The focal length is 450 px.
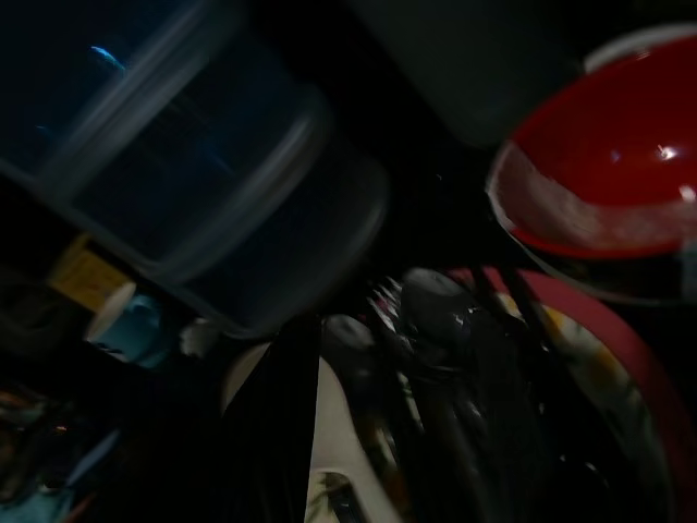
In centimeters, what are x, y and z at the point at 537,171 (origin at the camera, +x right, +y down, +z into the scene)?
(9.9, -4.7, 24.0)

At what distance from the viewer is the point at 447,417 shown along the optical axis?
0.580ft

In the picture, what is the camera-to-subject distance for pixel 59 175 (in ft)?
0.960

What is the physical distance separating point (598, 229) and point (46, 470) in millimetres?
600

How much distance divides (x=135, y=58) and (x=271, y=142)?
10.0 centimetres

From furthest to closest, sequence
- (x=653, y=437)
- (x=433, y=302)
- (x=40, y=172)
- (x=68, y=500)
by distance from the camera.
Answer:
(x=68, y=500) → (x=40, y=172) → (x=433, y=302) → (x=653, y=437)

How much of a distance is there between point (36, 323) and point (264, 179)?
426 mm

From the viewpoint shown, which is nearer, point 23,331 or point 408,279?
point 408,279

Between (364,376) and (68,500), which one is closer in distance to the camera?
(364,376)

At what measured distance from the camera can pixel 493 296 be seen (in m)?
0.230

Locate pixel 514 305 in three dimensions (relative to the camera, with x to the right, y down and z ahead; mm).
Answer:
(79, 23, 219)

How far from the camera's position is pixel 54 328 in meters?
0.554

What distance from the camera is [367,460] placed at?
0.721 ft

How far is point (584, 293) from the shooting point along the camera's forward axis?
19.8 cm

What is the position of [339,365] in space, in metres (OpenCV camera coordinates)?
(-0.008, 0.061, 0.254)

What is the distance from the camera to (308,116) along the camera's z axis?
1.106 ft

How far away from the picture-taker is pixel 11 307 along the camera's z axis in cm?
53.4

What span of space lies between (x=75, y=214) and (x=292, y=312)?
17.4cm

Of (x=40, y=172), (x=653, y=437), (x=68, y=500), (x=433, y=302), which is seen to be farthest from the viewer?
(x=68, y=500)

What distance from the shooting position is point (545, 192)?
0.790ft

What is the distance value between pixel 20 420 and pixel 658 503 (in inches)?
25.82

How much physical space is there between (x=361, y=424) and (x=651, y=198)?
194 millimetres

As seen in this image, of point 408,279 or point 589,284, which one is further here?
point 408,279
